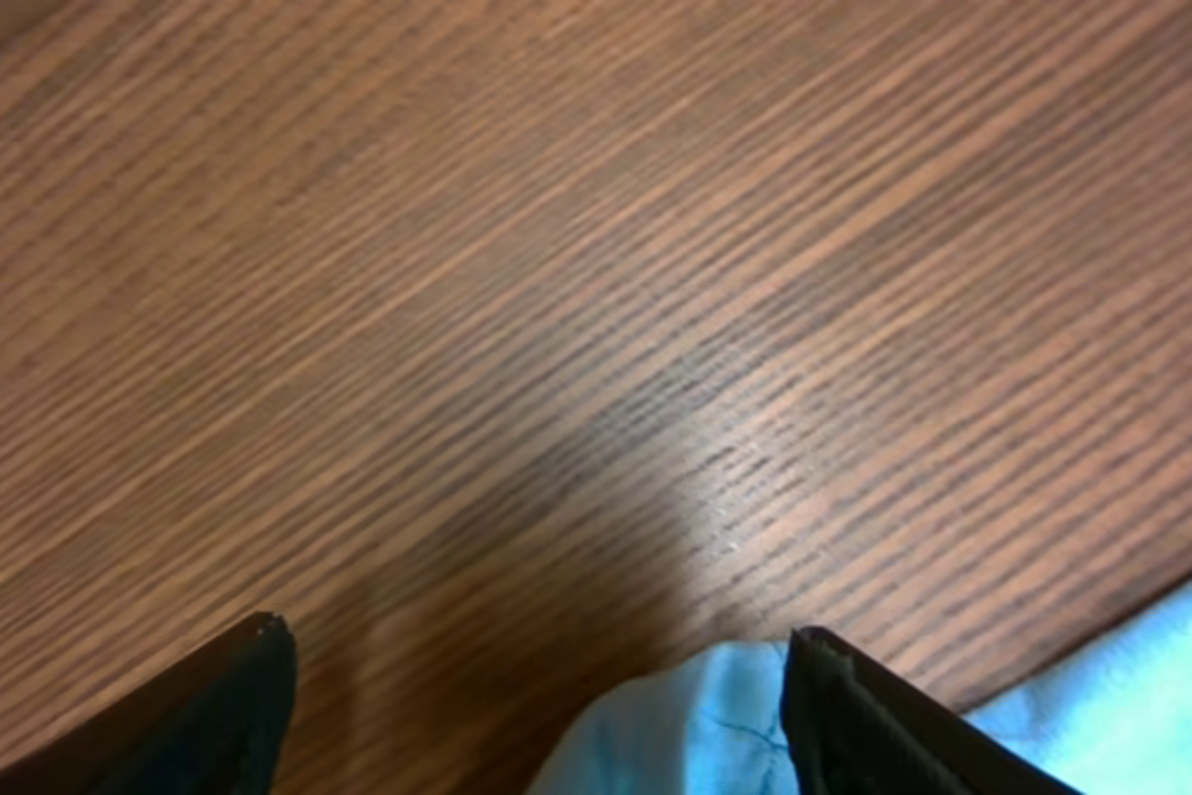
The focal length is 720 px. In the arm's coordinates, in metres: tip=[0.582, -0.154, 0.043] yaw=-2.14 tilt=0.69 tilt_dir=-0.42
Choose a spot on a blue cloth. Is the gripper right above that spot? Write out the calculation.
Blue cloth: pixel (1126, 721)
Spot straight below the gripper: (564, 624)
Error right in the image: about 0.097 m
Error up in the image: about -0.015 m
Image right, in the arm's axes = (cos(yaw), sin(yaw)) = (cos(-2.14), sin(-2.14)) = (-0.539, -0.842)
Image up, in the arm's axes = (-sin(yaw), cos(yaw)) = (0.842, -0.539)
Move = error right * image right + error up * image up = 0.097 * (-0.539, -0.842) + (-0.015) * (0.842, -0.539) = (-0.065, -0.074) m
Goal = tip + move = (0.582, -0.154) + (-0.065, -0.074) = (0.517, -0.228) m
Distance to move = sqrt((-0.065)^2 + (-0.074)^2) = 0.098 m
Lined up (within 0.02 m)? 0.098 >= 0.02, so no
